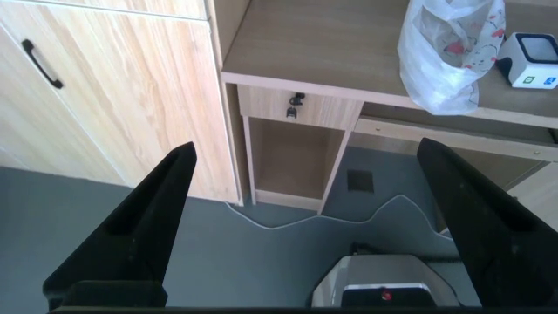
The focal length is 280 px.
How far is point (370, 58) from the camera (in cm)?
66.4
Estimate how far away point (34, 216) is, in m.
1.14
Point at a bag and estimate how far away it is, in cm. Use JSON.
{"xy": [452, 30], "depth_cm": 69.9}
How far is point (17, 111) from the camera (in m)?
0.86
